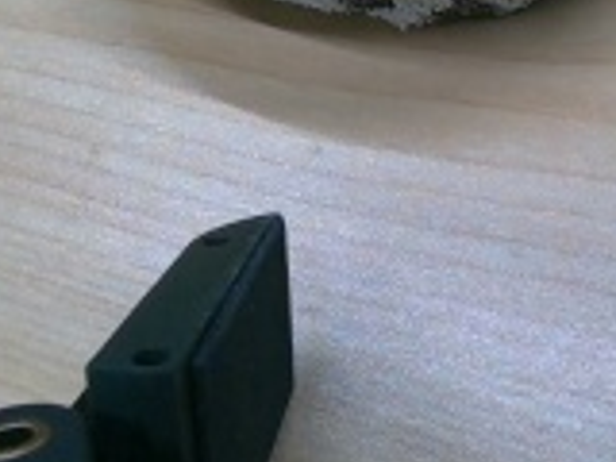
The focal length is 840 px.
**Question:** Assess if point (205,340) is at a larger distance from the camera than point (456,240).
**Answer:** nope

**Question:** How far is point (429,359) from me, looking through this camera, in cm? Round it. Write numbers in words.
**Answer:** eleven centimetres

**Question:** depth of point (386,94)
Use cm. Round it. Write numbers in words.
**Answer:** thirteen centimetres

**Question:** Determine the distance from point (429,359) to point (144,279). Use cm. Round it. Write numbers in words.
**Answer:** four centimetres

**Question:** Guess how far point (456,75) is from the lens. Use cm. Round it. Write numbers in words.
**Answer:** thirteen centimetres

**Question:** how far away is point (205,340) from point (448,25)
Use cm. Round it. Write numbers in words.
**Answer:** eight centimetres

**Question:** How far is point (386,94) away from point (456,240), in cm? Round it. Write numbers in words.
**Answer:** three centimetres

